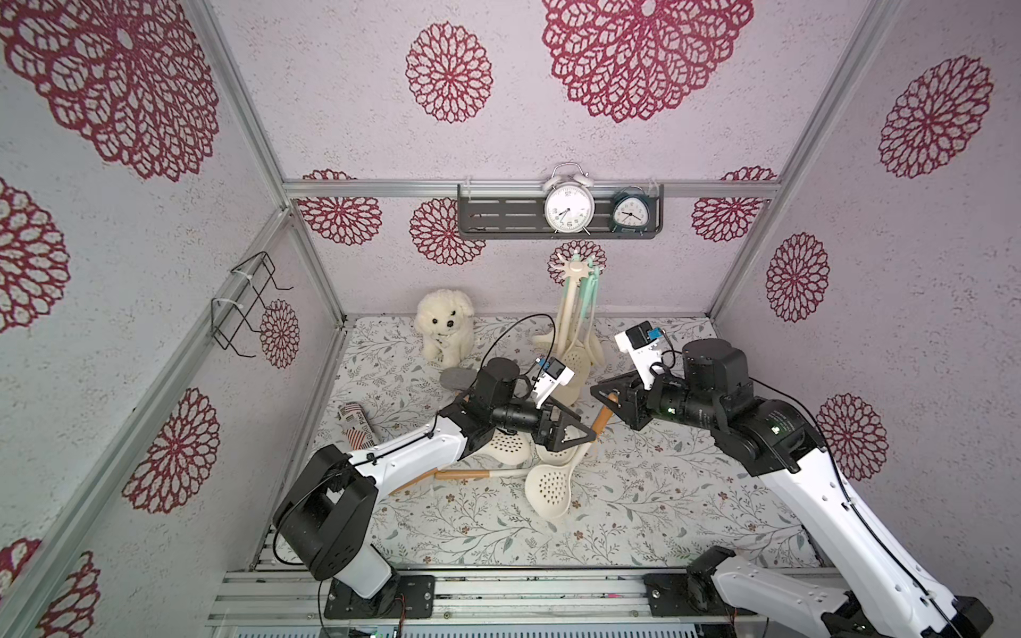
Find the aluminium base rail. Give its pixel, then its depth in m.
(597, 597), 0.771 m
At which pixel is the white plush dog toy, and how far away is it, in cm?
(443, 321), 98.1 cm
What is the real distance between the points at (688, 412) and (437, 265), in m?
0.83
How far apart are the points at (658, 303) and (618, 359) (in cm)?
26.8
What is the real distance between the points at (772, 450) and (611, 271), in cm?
82.1
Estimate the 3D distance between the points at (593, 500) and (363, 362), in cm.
71.5
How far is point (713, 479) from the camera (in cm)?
90.8
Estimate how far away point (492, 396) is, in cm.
63.4
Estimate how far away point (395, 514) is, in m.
0.86
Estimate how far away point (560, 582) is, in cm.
78.3
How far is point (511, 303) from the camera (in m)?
1.26
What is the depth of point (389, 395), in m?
1.05
